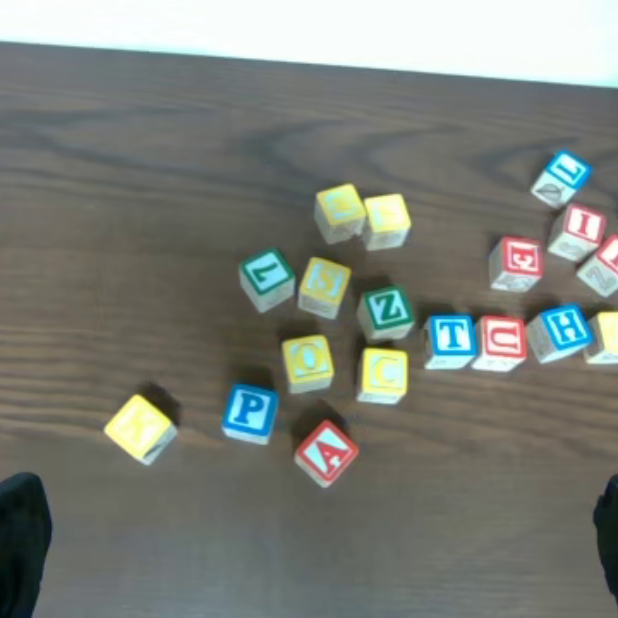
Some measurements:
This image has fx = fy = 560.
For the yellow cube at column 308, row 361 to get to the block at column 139, row 430, it must be dragged across the image to the left.
If the yellow-faced cube at column 385, row 363 were picked up and set down at the block at column 139, row 430, it would have traveled across the image to the left.
